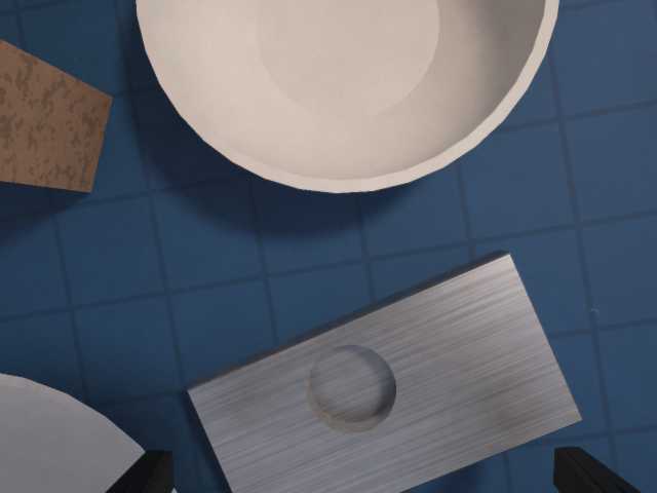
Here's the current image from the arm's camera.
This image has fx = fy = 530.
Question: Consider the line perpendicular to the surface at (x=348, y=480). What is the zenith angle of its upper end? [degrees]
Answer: 0 degrees.

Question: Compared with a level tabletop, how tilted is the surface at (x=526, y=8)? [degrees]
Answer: 68 degrees.

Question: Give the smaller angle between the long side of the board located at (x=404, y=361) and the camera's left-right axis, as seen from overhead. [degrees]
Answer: 24 degrees.

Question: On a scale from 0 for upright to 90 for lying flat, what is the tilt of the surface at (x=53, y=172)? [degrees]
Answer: 0 degrees.

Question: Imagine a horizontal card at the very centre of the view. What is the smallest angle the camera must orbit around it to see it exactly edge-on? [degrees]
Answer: 86 degrees.

